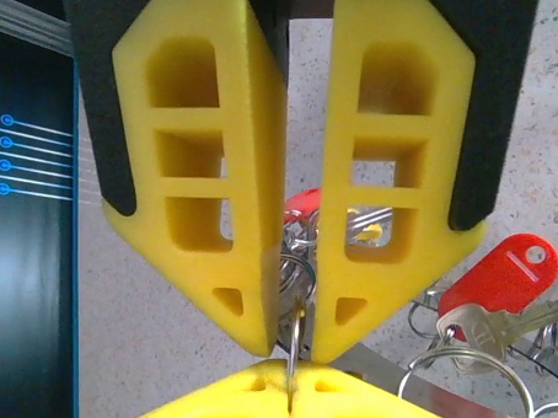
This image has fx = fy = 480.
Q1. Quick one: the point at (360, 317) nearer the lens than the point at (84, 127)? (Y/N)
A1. Y

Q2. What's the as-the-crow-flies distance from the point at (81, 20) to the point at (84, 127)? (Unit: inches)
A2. 28.1 inches

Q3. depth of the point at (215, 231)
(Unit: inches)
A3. 3.3 inches

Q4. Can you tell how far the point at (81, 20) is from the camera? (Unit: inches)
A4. 2.6 inches

